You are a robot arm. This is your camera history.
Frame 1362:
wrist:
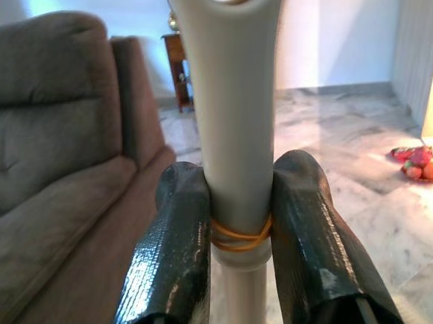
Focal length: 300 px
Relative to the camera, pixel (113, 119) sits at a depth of 33.7 inches.
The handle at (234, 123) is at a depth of 2.8 inches.
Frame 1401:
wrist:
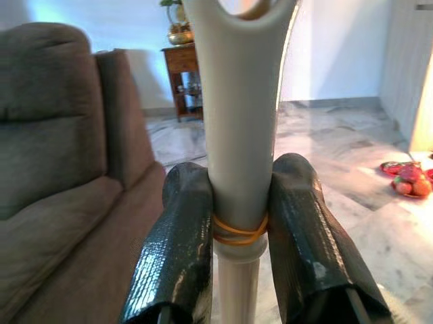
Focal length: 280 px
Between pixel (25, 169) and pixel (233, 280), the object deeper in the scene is pixel (25, 169).
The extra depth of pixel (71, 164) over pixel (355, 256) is 26.8 inches.
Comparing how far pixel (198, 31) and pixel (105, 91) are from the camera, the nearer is pixel (198, 31).
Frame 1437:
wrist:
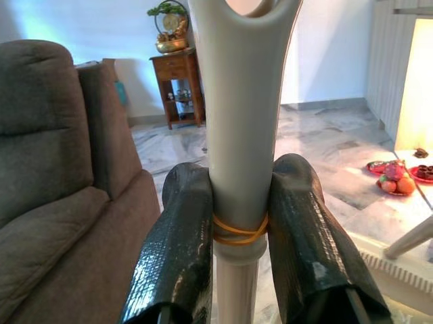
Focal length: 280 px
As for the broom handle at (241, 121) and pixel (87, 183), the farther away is pixel (87, 183).
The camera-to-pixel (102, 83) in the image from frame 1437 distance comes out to 32.5 inches.
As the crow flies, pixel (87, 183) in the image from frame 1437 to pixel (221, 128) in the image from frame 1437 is 32.0 inches.
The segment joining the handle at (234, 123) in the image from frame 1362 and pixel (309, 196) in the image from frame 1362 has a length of 1.0 inches.
